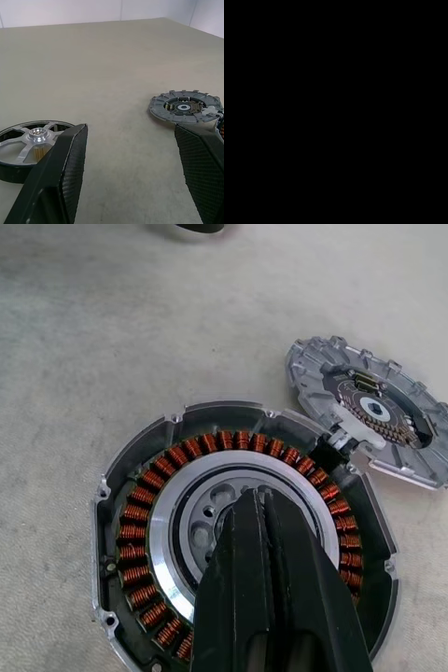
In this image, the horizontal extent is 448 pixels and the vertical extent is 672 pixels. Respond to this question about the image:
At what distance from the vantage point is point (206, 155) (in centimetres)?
6.8

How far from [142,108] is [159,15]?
68.5 cm

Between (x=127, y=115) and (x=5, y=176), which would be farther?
(x=127, y=115)

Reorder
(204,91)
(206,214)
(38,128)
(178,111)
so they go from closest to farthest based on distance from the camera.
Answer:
1. (206,214)
2. (38,128)
3. (178,111)
4. (204,91)

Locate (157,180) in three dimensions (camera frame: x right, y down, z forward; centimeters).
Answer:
(4.4, 6.6, 17.4)

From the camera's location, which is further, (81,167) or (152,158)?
(152,158)

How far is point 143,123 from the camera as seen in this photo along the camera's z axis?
23.9cm

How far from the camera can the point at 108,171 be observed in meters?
0.179

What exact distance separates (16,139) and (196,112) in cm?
20.7

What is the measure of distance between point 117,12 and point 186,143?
0.721 m

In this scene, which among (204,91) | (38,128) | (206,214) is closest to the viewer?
(206,214)

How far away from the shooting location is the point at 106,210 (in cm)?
14.9

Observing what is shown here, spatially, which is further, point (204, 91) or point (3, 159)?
point (204, 91)

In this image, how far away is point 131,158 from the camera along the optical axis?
0.192 metres

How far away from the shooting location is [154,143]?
213mm

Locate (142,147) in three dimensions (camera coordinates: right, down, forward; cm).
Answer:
(3.4, 4.0, 20.6)

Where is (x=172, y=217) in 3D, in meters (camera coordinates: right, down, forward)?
(0.050, 0.087, 0.148)

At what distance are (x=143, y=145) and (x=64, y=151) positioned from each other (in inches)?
5.95

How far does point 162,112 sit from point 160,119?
1.3 cm

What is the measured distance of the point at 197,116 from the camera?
221 millimetres

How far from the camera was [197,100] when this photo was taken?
258 millimetres

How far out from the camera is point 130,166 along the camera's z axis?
0.185m

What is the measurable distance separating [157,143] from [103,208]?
0.097 meters
